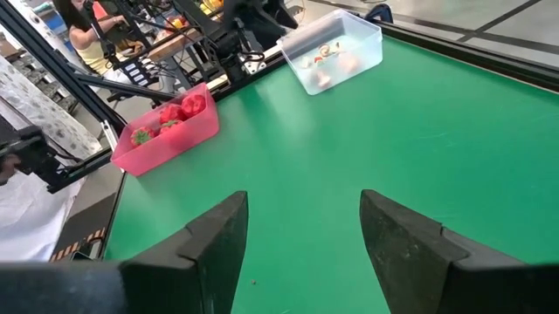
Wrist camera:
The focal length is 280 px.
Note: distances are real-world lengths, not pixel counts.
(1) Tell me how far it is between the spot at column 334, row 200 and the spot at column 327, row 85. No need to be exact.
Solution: about 0.30 m
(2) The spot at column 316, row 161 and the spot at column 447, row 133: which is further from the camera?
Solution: the spot at column 316, row 161
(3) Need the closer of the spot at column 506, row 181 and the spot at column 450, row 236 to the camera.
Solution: the spot at column 450, row 236
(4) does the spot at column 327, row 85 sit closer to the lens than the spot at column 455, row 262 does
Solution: no
